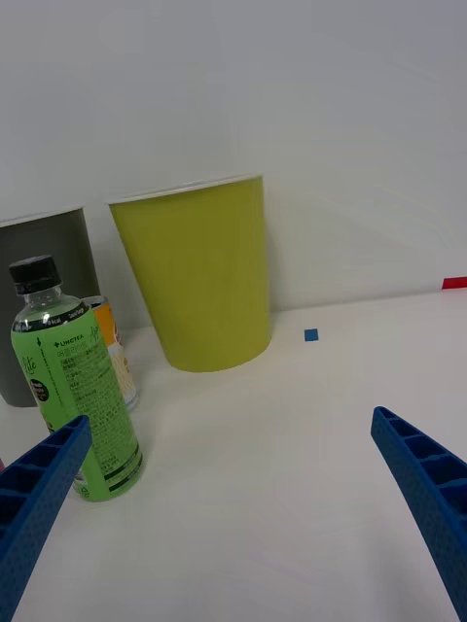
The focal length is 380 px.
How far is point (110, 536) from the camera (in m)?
0.289
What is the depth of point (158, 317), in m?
0.490
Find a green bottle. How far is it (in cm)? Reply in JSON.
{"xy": [62, 351], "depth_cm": 26.5}
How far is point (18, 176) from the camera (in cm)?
60.1
